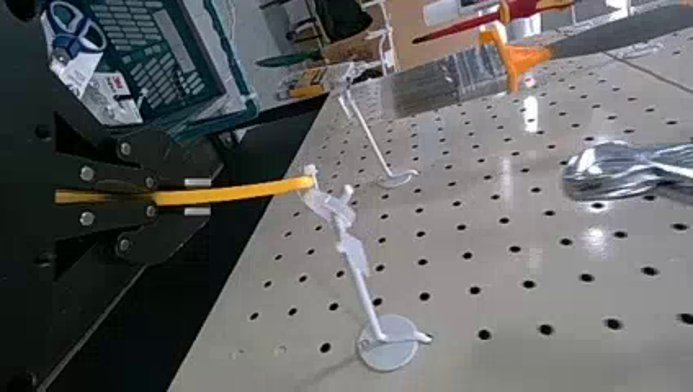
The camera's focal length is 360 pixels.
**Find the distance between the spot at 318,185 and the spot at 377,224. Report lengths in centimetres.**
I'd say 10.8 cm.

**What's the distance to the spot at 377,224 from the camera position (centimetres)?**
It's about 28.5 cm away.

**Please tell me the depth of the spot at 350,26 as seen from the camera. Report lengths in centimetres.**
Estimated at 305.0 cm.

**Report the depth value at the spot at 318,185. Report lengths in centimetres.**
That's 37.1 cm.

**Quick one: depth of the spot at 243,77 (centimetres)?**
It's roughly 38.2 cm from the lens.

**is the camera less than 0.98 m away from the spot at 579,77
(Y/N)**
Y

